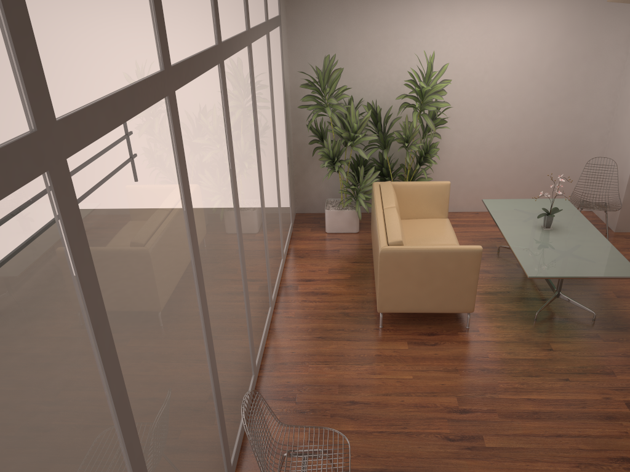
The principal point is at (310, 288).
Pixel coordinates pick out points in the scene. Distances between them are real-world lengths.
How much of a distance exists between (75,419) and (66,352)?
0.20m

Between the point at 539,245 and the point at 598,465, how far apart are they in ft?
7.30

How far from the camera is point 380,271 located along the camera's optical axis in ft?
15.3

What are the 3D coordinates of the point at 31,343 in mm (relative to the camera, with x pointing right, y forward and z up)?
(-666, 1292, -131)

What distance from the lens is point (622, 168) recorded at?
6410 mm

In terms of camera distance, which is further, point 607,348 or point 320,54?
point 320,54

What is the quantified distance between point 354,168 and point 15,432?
5950mm

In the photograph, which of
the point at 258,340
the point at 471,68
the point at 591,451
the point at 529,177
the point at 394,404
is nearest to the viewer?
the point at 591,451

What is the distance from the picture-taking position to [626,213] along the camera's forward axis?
21.3 ft

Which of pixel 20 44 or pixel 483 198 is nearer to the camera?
pixel 20 44

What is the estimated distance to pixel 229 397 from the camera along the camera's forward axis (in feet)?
11.2

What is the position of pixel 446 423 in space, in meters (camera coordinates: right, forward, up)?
(0.97, 3.88, -0.96)

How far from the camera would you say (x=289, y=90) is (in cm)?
671

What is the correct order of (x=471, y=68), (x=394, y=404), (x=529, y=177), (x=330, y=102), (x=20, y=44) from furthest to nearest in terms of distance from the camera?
(x=529, y=177), (x=471, y=68), (x=330, y=102), (x=394, y=404), (x=20, y=44)

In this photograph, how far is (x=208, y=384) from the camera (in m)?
2.91

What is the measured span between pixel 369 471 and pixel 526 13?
17.9 feet

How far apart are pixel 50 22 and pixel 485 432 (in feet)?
11.4

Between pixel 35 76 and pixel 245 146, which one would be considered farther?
pixel 245 146

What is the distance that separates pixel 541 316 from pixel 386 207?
5.84 ft

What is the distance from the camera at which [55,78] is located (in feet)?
4.58

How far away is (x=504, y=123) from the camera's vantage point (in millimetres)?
6750

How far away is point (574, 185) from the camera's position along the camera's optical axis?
708 cm

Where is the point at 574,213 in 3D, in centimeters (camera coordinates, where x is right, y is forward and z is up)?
(277, 572, 79)
